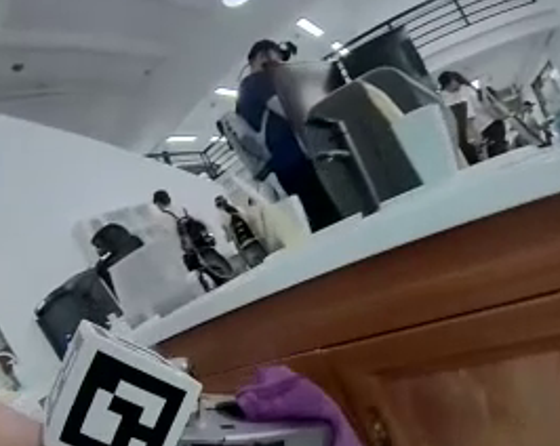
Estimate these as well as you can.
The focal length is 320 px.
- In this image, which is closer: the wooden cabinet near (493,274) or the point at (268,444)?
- the point at (268,444)
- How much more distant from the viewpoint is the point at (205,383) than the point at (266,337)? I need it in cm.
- about 8.4 cm
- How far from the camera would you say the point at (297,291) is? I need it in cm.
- about 30.4 cm
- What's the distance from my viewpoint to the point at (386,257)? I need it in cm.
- about 25.2 cm
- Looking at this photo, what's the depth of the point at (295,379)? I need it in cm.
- about 23.0 cm
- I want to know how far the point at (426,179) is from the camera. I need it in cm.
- about 50.1 cm
